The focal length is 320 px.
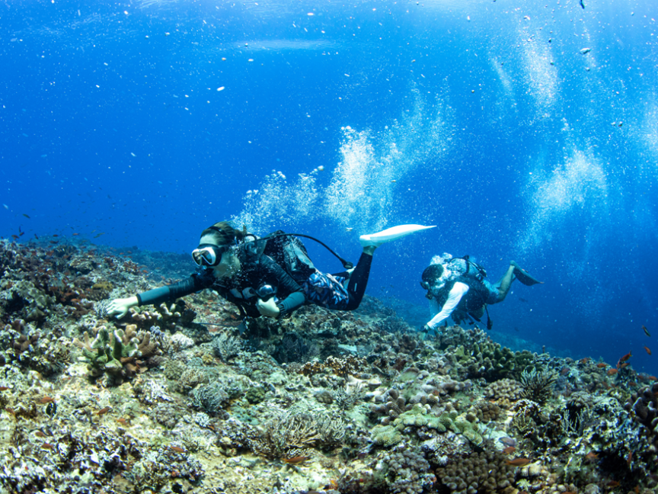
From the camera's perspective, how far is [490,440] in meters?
3.20

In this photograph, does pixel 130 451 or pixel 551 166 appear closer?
pixel 130 451

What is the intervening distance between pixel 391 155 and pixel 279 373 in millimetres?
69310

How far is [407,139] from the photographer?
68.7 metres

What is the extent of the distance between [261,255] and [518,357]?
15.5 feet

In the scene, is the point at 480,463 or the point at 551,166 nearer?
the point at 480,463

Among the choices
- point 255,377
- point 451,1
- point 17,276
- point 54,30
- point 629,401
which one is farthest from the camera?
point 54,30

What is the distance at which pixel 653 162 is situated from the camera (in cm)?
7075

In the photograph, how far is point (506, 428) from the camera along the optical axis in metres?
3.67

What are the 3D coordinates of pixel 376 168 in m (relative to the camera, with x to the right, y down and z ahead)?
(9.51, -15.37, 63.77)

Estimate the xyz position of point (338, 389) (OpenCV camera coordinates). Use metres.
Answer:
(0.14, 2.03, 4.63)

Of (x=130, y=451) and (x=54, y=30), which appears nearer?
(x=130, y=451)

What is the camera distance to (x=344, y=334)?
25.0ft

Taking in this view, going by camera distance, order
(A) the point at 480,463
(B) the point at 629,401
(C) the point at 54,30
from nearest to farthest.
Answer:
(A) the point at 480,463, (B) the point at 629,401, (C) the point at 54,30

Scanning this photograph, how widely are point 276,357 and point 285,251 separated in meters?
1.86

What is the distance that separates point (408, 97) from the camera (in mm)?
70182

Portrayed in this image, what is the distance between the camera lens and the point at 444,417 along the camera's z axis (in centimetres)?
342

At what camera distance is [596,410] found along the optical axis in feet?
11.3

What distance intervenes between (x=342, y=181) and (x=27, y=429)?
59.9m

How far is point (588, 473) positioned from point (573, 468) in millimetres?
123

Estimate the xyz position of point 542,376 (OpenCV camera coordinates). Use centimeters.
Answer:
(305, 184, 453)

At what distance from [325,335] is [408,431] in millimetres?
3721

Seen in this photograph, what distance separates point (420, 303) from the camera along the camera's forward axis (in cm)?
3432
